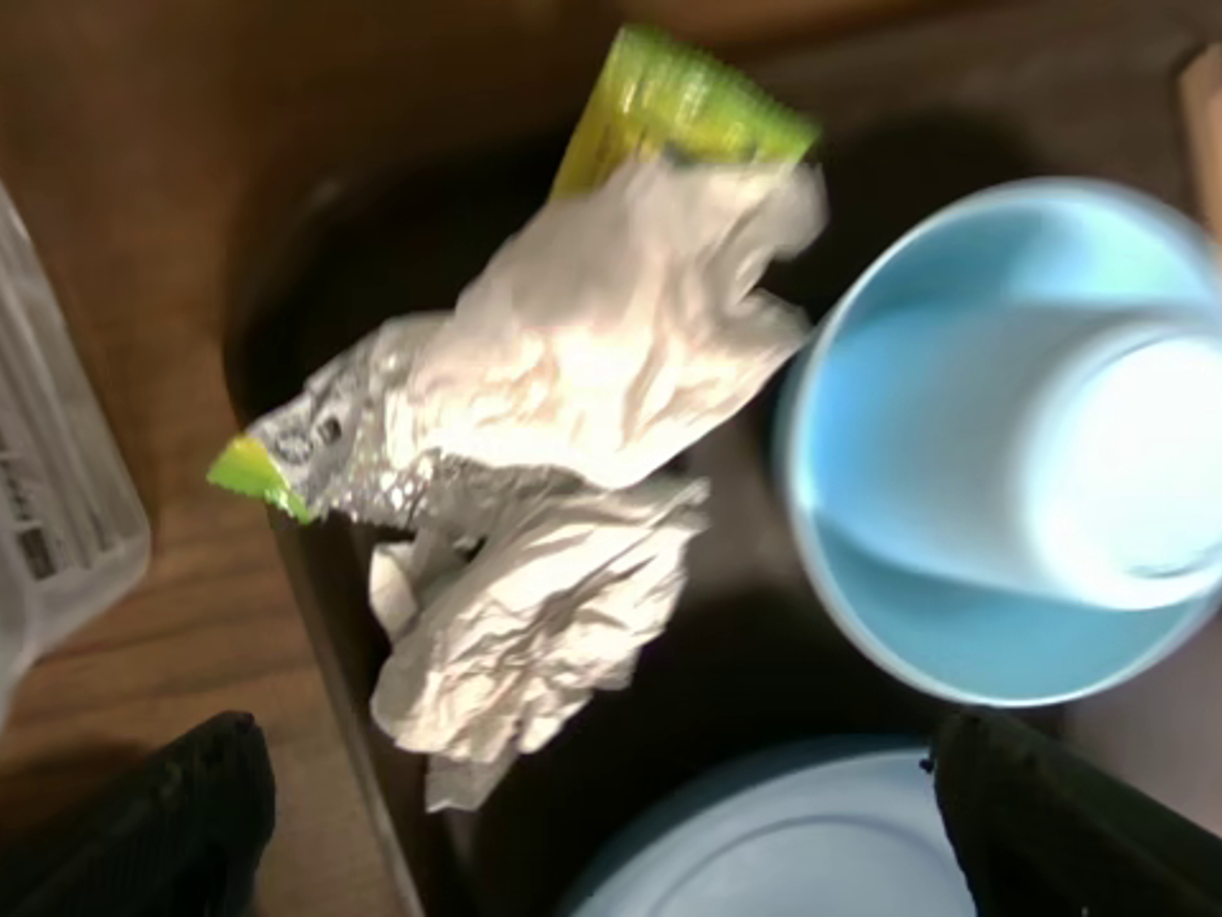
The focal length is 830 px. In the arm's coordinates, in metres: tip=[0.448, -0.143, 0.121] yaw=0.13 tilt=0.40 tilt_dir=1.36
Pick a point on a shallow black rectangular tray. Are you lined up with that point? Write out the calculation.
Shallow black rectangular tray: at (976, 100)
Where the gripper would land: (536, 574)
Gap right in the image ≈ 0.121 m
Gap up in the image ≈ 0.123 m
Image right, in the arm's axes = (cos(yaw), sin(yaw)) = (cos(0.13), sin(0.13)) = (0.992, 0.130)
Image up, in the arm's axes = (-sin(yaw), cos(yaw)) = (-0.130, 0.992)
Move = gap right * image right + gap up * image up = 0.121 * (0.992, 0.130) + 0.123 * (-0.130, 0.992) = (0.104, 0.138) m
Goal = tip + move = (0.448, -0.143) + (0.104, 0.138) = (0.552, -0.005) m
Length of the move = sqrt(0.104^2 + 0.138^2) = 0.173 m
Lined up (within 0.02 m)? 0.173 >= 0.02, so no
